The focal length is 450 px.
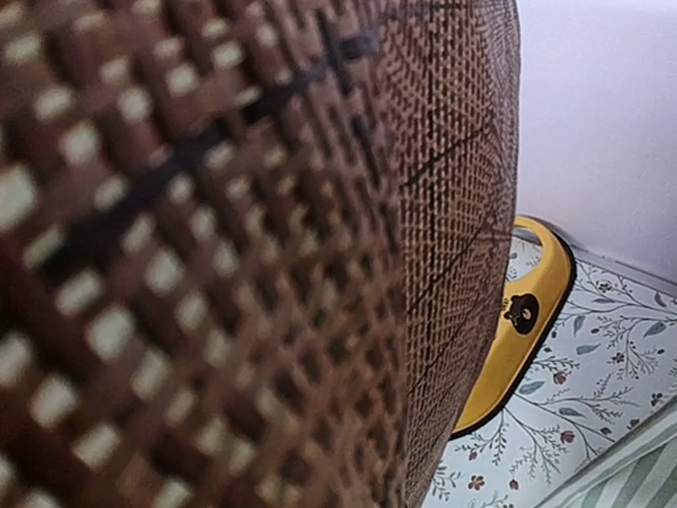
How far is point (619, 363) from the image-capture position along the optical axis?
1.398 feet

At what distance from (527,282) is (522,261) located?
0.306ft

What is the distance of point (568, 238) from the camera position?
0.600m

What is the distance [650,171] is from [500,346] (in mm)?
268

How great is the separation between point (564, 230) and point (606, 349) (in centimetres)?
21.1

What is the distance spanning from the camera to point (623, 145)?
43.0 cm

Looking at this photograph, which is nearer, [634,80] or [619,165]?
[634,80]

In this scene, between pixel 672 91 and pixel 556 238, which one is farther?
pixel 556 238

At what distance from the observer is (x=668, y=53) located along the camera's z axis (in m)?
0.318

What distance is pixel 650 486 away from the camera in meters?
0.157

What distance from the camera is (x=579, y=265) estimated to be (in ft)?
1.817

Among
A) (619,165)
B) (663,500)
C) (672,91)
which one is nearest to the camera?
(663,500)

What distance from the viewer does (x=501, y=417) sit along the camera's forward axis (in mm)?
446

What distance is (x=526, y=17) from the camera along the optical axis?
0.426m

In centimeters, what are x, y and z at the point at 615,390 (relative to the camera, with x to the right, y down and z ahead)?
(29.8, 14.9, 40.6)

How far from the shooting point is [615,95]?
40.0cm

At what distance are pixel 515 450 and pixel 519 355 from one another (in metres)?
0.115

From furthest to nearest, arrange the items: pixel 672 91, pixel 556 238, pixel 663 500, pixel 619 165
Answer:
pixel 556 238 → pixel 619 165 → pixel 672 91 → pixel 663 500

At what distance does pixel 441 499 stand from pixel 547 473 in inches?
4.38

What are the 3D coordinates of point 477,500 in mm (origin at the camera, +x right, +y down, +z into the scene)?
(137, 247, 387)

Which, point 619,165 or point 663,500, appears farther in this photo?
point 619,165

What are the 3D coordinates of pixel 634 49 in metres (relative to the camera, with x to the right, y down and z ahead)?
(0.294, -0.203, 0.346)

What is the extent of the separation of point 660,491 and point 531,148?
0.487m
